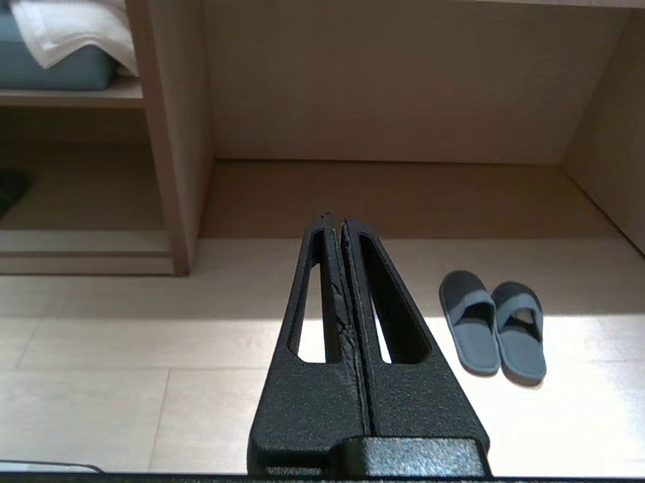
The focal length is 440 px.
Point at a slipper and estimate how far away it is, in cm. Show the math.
Position in the image: (466, 300)
Edge pixels: (450, 330), (493, 316)
Apparent size = sqrt((493 - 450)**2 + (330 - 316)**2) = 45 px
True size ~ 9.8 cm
Depth = focal length * true size / apparent size = 440 * 9.8 / 45 = 95.8 cm
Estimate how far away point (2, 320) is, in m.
0.899
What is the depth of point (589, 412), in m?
0.810
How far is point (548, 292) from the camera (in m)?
1.040
